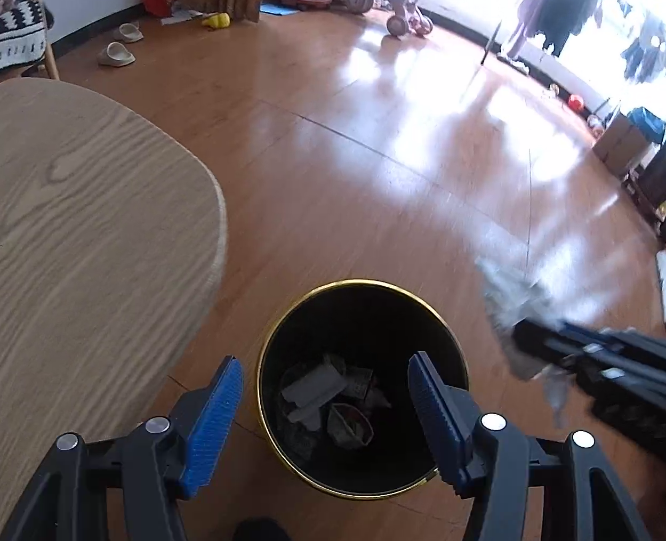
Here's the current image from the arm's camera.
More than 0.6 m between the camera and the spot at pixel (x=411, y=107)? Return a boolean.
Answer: true
